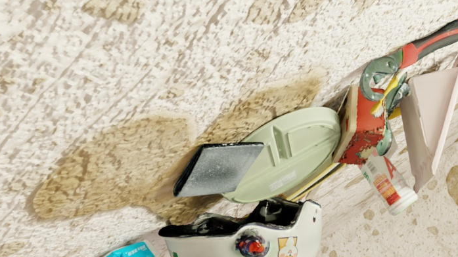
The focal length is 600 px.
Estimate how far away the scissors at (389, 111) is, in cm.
105.4
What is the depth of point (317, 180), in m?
1.220
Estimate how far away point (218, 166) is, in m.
0.829
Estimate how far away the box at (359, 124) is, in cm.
101.9
